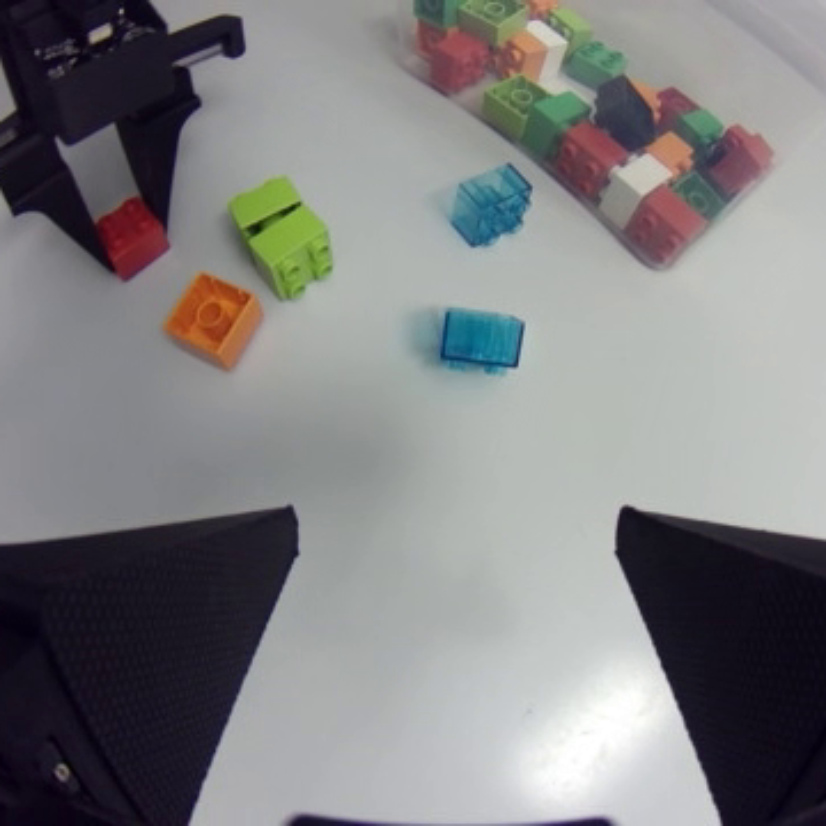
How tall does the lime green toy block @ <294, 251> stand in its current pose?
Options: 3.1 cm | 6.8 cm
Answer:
3.1 cm
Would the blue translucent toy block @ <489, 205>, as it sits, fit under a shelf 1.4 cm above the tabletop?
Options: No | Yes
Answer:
No
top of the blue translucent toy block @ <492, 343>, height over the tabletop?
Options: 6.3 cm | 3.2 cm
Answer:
3.2 cm
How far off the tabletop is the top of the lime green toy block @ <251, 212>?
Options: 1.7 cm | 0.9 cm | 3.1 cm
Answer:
3.1 cm
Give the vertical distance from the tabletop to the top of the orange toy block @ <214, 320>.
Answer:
2.2 cm
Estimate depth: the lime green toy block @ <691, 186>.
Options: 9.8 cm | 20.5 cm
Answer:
20.5 cm
